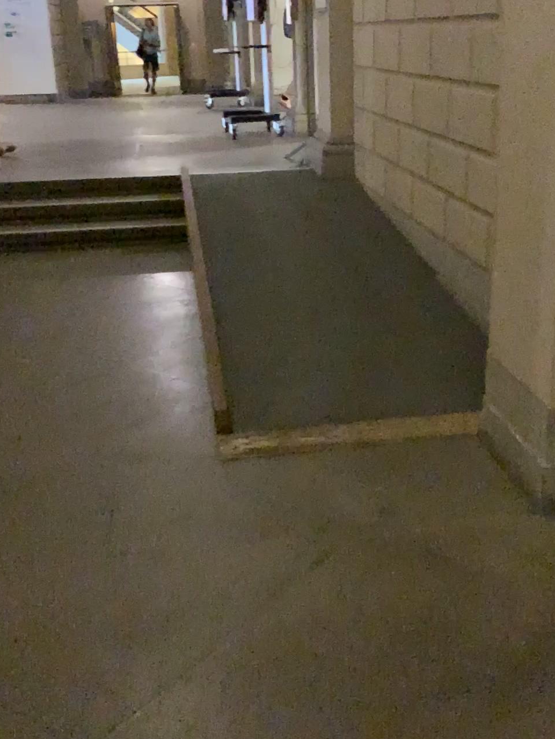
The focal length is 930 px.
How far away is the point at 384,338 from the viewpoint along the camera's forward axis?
423cm

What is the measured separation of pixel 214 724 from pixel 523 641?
2.53 feet

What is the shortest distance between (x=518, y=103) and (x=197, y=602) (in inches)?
67.9

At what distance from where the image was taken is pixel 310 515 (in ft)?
9.48

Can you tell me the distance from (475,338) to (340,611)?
211 centimetres

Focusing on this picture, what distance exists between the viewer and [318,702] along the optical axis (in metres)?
2.08

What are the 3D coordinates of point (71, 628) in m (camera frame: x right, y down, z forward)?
(-0.53, 0.66, 2.39)

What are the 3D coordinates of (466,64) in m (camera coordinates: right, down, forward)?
(0.88, -1.42, 4.25)

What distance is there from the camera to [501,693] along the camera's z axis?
2077 mm

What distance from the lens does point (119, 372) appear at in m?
4.17

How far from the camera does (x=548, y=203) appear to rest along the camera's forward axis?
8.94 feet

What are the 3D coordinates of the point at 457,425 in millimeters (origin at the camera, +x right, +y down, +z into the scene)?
(672, 206, 3428)

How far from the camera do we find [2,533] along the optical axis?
288cm

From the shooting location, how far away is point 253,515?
114 inches

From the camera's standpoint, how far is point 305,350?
4.11 metres

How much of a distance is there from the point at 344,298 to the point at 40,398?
1.60 m

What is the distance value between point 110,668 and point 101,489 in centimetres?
95
